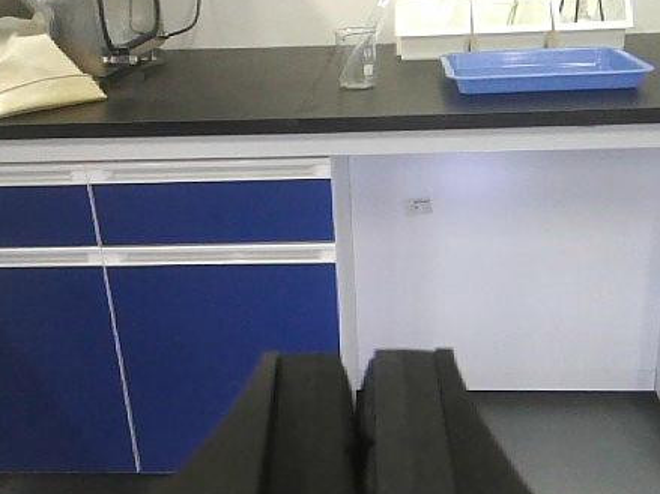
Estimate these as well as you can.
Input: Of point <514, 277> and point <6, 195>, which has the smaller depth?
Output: Point <6, 195>.
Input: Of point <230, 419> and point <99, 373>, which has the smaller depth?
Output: Point <230, 419>.
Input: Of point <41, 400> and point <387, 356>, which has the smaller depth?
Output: Point <387, 356>.
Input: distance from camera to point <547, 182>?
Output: Approximately 1.49 m.
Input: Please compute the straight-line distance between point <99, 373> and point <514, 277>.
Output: Approximately 0.85 m.
